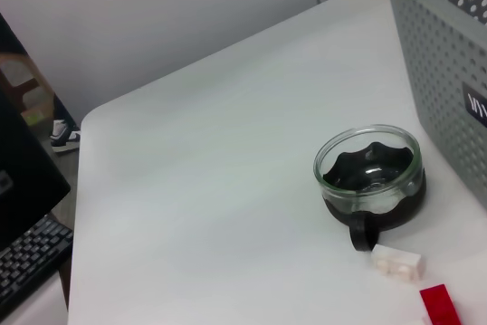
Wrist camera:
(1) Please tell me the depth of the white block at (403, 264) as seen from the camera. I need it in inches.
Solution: 14in
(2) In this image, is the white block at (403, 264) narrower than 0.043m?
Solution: yes
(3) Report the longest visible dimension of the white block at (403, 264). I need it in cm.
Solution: 3cm
